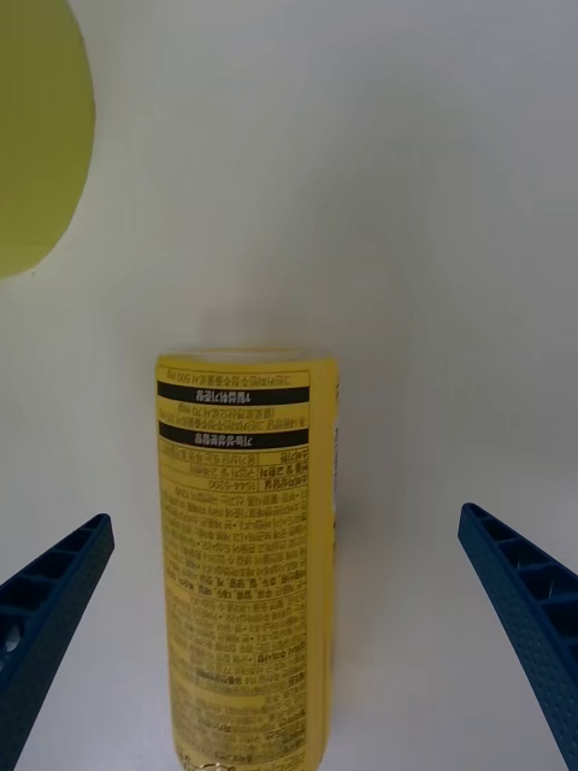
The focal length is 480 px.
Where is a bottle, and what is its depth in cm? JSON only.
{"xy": [247, 566], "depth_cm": 14.6}
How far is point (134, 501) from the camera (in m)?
0.242
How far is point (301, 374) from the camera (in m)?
0.141
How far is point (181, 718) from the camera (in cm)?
16.6
